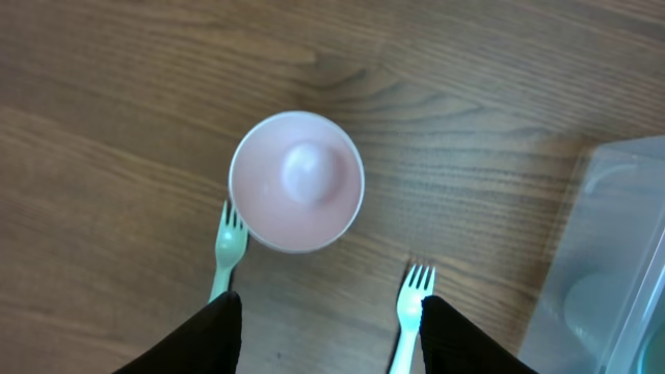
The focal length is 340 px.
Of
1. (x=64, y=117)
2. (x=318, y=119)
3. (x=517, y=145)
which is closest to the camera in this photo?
(x=318, y=119)

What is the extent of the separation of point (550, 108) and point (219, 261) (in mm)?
283

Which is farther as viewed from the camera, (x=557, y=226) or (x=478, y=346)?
(x=557, y=226)

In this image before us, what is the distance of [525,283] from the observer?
0.869ft

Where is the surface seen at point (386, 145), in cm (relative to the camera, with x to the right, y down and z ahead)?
(4.0, -3.3, 26.3)

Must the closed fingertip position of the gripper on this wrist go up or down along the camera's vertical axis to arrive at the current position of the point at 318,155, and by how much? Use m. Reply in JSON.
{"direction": "up", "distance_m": 0.060}

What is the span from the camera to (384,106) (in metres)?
0.260

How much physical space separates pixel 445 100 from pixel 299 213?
14.1 cm

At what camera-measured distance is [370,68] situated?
0.848 feet

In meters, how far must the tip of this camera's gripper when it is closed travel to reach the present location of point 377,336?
0.207

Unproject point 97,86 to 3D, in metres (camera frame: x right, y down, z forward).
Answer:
(-0.196, -0.084, 0.277)

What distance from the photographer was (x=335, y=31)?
0.258 m

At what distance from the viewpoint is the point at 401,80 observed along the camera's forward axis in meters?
0.258

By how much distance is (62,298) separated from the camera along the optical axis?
0.298 m

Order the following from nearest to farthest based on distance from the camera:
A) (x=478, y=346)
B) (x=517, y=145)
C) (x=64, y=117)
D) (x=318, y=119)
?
1. (x=478, y=346)
2. (x=318, y=119)
3. (x=517, y=145)
4. (x=64, y=117)

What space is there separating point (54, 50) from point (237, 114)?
16.4 centimetres

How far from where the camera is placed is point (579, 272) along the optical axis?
0.258 metres

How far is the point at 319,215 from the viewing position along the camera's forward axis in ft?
0.877

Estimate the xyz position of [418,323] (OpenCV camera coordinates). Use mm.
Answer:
(67, 108, 269)

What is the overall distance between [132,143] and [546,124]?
0.329m

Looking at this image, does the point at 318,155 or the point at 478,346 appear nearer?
the point at 478,346

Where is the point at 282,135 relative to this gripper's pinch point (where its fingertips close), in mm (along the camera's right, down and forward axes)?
(-29, -65, 103)

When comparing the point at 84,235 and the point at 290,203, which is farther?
the point at 84,235

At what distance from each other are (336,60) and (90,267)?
0.274 metres

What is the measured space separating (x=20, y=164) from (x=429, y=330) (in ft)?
1.190

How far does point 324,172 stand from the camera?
0.268 meters

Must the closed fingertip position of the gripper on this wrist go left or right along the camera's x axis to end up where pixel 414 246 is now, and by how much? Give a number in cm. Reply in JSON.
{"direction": "right", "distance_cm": 6.5}
